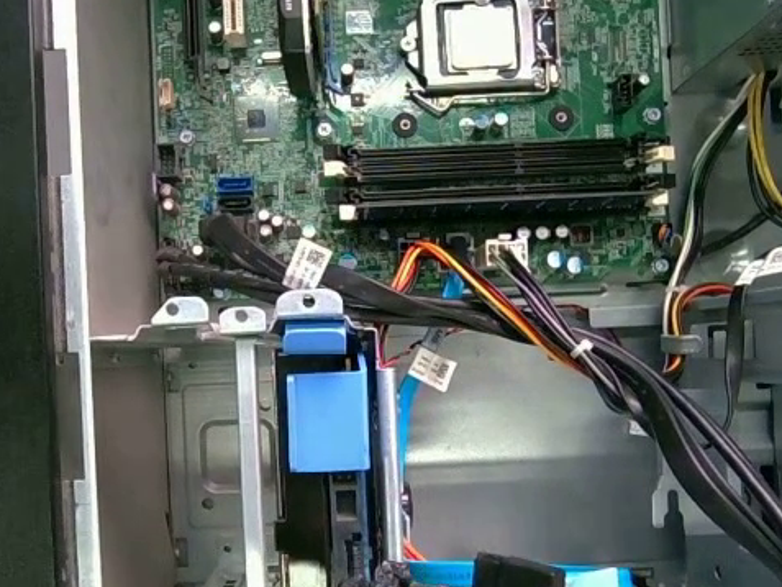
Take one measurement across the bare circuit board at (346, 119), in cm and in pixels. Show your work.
Physical size ≈ 24.3 cm
Endpoints: (158, 119), (664, 119)
Apparent size = 664 − 158 = 506 px
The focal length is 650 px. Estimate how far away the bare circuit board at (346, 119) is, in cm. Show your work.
Depth = focal length × physical size / apparent size = 650 × 24.3 / 506 = 31.2 cm
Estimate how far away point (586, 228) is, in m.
0.303
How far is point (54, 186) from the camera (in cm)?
15.9
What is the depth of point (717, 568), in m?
0.291
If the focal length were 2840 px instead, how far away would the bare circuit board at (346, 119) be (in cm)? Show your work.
Depth = focal length × physical size / apparent size = 2840 × 24.3 / 506 = 136.4 cm
